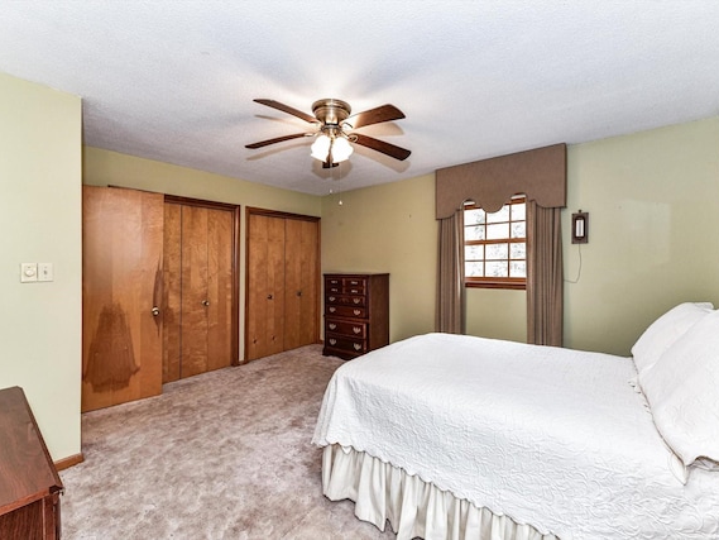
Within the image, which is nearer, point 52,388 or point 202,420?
point 52,388

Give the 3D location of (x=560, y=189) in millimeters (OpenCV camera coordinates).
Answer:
(1853, -745, 3016)

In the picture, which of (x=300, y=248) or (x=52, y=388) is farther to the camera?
(x=300, y=248)

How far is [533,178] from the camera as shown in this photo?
3150 mm

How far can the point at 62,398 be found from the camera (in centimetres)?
225

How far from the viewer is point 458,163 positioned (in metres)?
3.65

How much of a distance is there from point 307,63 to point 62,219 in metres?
1.86

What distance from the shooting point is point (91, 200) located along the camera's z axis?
297 centimetres

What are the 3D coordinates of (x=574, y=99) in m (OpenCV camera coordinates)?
(1.46, -1.16, 2.22)

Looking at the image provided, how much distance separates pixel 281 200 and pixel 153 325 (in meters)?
2.32

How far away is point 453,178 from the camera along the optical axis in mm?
3726

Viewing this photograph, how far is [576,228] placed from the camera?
3.00 metres

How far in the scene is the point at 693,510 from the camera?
3.16ft

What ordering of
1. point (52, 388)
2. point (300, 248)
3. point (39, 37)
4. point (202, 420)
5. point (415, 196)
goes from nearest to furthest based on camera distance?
point (39, 37) → point (52, 388) → point (202, 420) → point (415, 196) → point (300, 248)

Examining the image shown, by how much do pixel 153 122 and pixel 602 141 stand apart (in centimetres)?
376

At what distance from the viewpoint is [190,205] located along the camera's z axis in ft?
12.9

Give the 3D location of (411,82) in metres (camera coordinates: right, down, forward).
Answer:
(0.32, -1.14, 2.04)

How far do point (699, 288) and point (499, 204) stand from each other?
1.70 meters

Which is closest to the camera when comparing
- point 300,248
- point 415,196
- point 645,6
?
point 645,6

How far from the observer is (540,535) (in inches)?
48.4

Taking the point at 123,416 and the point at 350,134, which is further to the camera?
the point at 123,416

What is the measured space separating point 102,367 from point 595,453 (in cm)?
364

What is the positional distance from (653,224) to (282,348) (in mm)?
4413
